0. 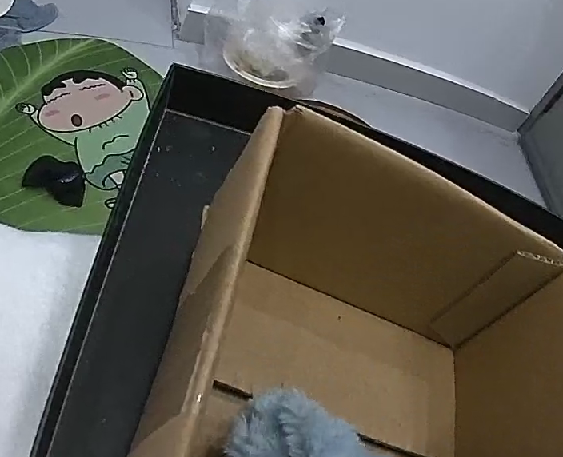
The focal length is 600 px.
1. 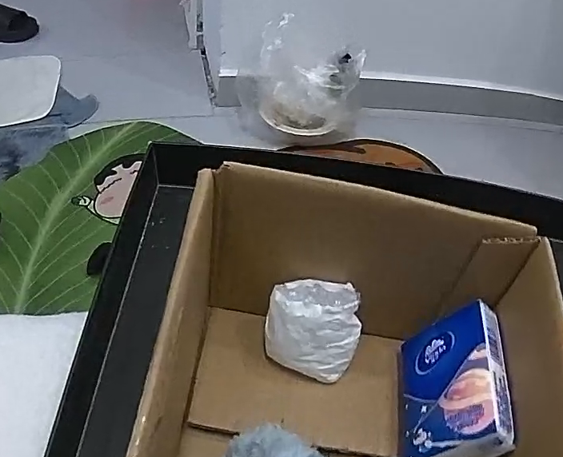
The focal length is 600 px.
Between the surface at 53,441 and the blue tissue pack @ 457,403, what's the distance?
The blue tissue pack @ 457,403 lies at a distance from the surface at 53,441 of about 17.5 cm.
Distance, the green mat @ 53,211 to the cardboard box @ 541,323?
A string stretched from the green mat @ 53,211 to the cardboard box @ 541,323 would measure 92.2 cm.
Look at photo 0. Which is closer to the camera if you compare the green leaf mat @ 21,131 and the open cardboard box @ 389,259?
Comparing how far the green leaf mat @ 21,131 and the open cardboard box @ 389,259 are from the camera, the nearer is the open cardboard box.
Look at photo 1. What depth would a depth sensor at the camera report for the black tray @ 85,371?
From the look of it, the black tray @ 85,371 is 26.4 cm from the camera.
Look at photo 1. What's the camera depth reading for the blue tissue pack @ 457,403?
Looking through the camera, the blue tissue pack @ 457,403 is about 24.0 cm away.
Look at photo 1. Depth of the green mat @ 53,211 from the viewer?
The green mat @ 53,211 is at a depth of 99.7 cm.
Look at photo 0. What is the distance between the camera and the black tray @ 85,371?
From the look of it, the black tray @ 85,371 is 23.4 cm from the camera.
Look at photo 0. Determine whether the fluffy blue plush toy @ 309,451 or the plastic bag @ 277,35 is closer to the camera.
In the comparison between the fluffy blue plush toy @ 309,451 and the plastic bag @ 277,35, the closer to the camera is the fluffy blue plush toy.
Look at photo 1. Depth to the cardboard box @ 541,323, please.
The range from the camera to the cardboard box @ 541,323 is 23.1 cm.
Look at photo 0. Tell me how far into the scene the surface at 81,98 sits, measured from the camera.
Seen from the camera, the surface at 81,98 lies at a depth of 99.5 cm.
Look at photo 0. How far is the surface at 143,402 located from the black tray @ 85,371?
From the surface at 143,402 to the black tray @ 85,371 it is 2.8 cm.
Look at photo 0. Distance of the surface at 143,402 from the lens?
The surface at 143,402 lies at roughly 23.7 cm from the camera.
